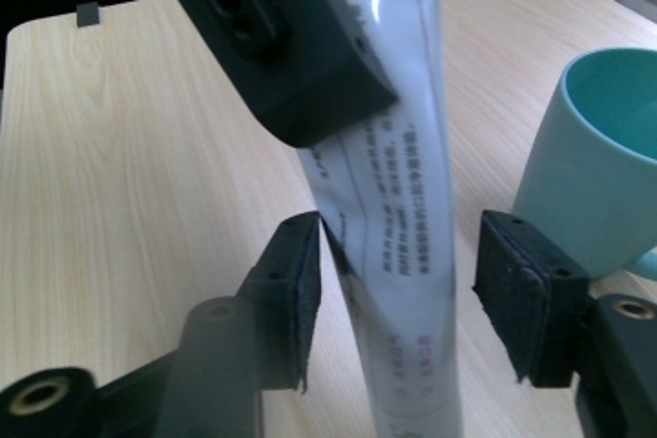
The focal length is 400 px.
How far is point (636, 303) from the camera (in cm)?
6.8
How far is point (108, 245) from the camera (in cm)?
24.5
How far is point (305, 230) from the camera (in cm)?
9.2
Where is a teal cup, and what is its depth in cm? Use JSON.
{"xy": [639, 159], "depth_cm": 15.1}
